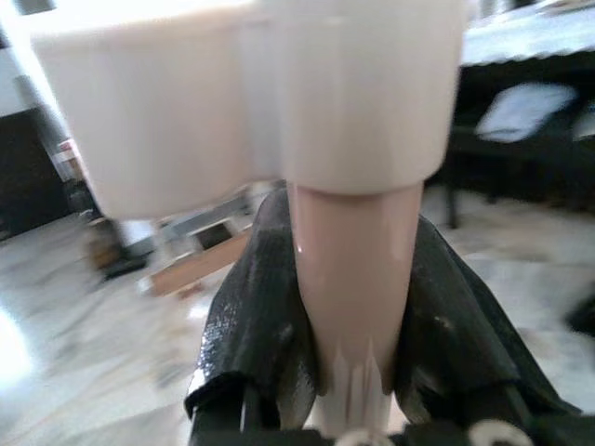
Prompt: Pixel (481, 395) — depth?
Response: About 69 millimetres.

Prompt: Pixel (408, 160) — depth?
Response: About 65 millimetres.

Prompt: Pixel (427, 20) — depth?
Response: About 52 millimetres.

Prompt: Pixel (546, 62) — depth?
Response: About 971 millimetres.

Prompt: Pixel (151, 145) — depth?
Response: About 62 millimetres.

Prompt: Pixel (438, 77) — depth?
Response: About 61 millimetres.

